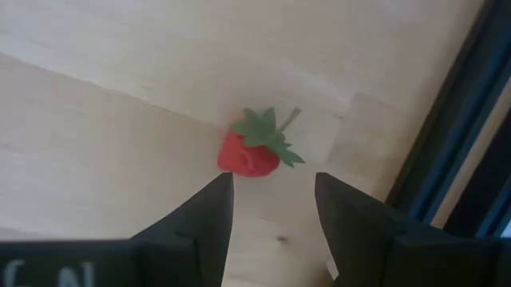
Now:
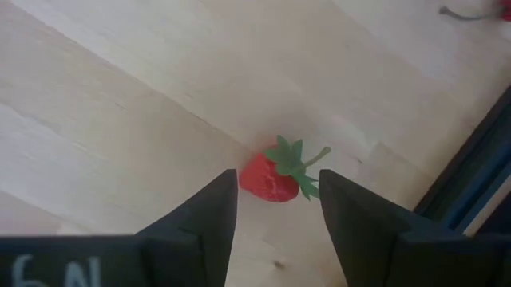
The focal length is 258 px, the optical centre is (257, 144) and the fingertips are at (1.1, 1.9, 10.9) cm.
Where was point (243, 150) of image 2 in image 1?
[214, 131]
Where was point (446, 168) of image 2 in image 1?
[434, 104]
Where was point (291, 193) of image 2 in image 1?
[271, 164]
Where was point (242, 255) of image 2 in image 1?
[242, 234]
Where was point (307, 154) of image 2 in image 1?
[279, 121]
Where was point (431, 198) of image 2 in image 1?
[424, 139]
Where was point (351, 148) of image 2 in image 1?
[329, 106]
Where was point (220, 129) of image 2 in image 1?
[186, 114]
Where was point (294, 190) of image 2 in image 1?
[273, 161]
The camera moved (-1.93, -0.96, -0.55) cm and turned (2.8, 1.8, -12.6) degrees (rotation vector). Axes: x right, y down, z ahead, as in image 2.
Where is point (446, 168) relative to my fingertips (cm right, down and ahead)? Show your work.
Match in image 1: (434, 104)
Lens distortion: small
With the camera's turn undone = (434, 104) rotated by (-2.8, -1.8, 12.6) degrees = (425, 155)
Disparity in x = 425 - 446 = -21 px
Pixels from centre = 425 - 257 = 168 px
Depth = (focal length · move right - pixels from centre · move ahead) / disparity = (258 · (-1.93) - 168 · (-0.55)) / (-21) = (-497.94 - (-92.4)) / (-21) = -405.54 / (-21) = 19.3 cm
Right of the camera ≈ 14.3 cm
Down from the camera ≈ 1.8 cm
Offset = (right, down, depth) - fingertips = (14.3, 1.8, 19.3) - (1.1, 1.9, 10.9) = (13.2, -0.1, 8.4) cm
If I closed now, would that point be between the fingertips? no
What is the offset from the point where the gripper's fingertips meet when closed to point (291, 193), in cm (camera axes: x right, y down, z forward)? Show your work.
Match in image 1: (271, 164)
Lens distortion: small
With the camera's turn undone = (271, 164) rotated by (-2.8, -1.8, 12.6) degrees = (257, 178)
Disparity in x = 257 - 291 = -34 px
Pixels from centre = 257 - 257 = 0 px
Depth = (focal length · move right - pixels from centre · move ahead) / disparity = (258 · (-1.93) - 0 · (-0.55)) / (-34) = (-497.94 - 0) / (-34) = -497.94 / (-34) = 14.6 cm
Right of the camera = (x - centre x) · depth / focal length = (291 - 257) · 14.6 / 258 = 1.9 cm
Down from the camera = (y - centre y) · depth / focal length = (193 - 144) · 14.6 / 258 = 2.8 cm
Offset = (right, down, depth) - fingertips = (1.9, 2.8, 14.6) - (1.1, 1.9, 10.9) = (0.8, 0.9, 3.7) cm
If I closed now, would that point be between the fingertips? no
